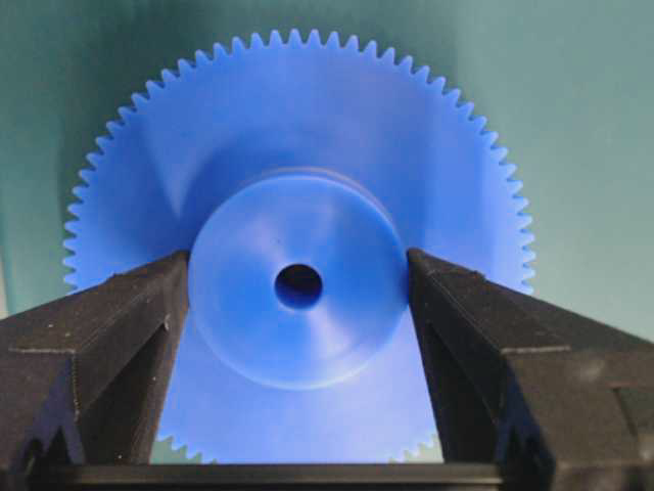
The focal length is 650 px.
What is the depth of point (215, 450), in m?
0.187
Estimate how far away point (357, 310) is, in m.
0.164
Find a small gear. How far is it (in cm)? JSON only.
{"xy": [295, 247], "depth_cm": 16.1}
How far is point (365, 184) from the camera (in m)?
0.170
